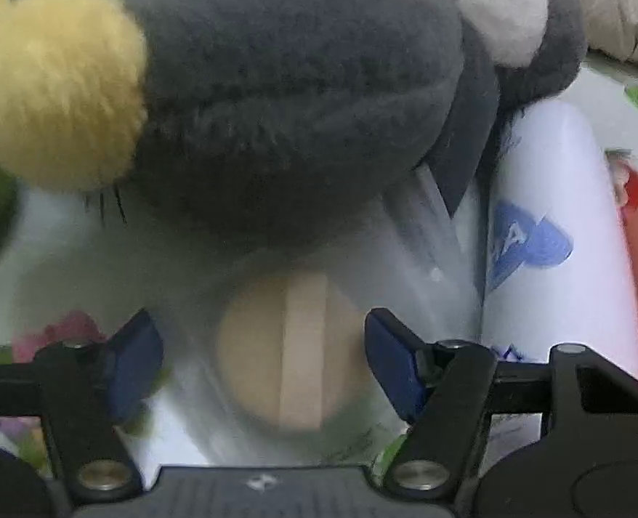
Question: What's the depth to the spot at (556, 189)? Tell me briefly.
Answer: 19.8 centimeters from the camera.

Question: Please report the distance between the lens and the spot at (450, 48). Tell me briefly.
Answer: Estimated at 16.6 centimeters.

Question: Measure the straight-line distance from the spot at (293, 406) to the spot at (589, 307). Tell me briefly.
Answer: Best guess: 9.6 centimeters.

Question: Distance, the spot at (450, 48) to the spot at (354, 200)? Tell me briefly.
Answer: Approximately 6.4 centimeters.

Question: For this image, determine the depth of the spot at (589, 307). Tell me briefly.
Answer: Somewhere near 15.6 centimeters.

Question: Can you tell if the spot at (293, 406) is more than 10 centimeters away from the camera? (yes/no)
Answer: Yes

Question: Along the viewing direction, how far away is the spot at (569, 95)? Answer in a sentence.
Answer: Its depth is about 33.0 centimeters.

